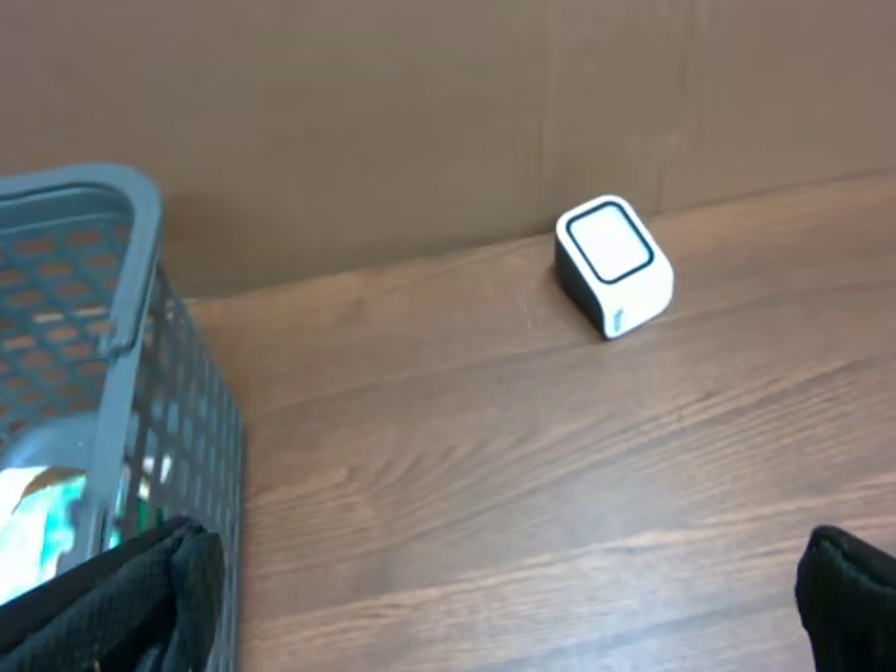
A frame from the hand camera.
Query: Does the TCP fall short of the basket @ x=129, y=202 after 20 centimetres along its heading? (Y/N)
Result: Y
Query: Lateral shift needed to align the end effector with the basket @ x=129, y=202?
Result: Around 0.240 metres left.
